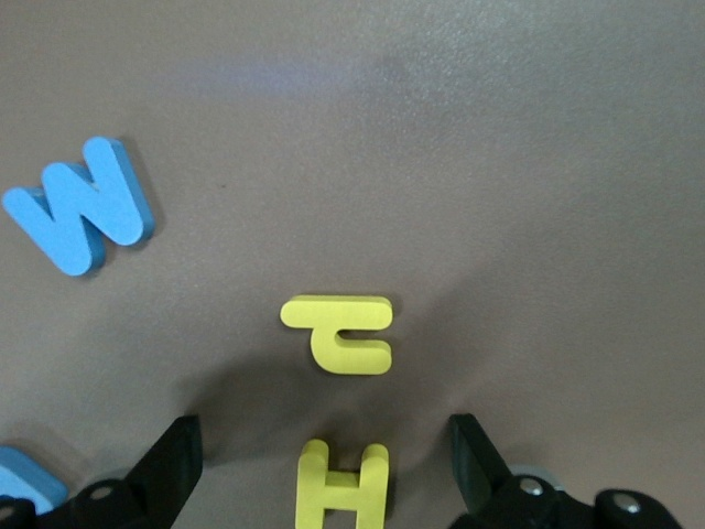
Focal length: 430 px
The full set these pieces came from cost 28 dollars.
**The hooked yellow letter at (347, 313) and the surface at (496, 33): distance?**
approx. 3.6 inches

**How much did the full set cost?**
28 dollars

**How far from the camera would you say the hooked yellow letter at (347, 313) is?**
approx. 5.1 inches

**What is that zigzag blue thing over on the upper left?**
A blue letter W

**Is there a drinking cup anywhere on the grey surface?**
No, there is no cup in view.

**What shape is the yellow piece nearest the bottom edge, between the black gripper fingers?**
Like a capital H

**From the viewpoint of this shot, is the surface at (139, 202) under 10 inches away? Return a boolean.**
true

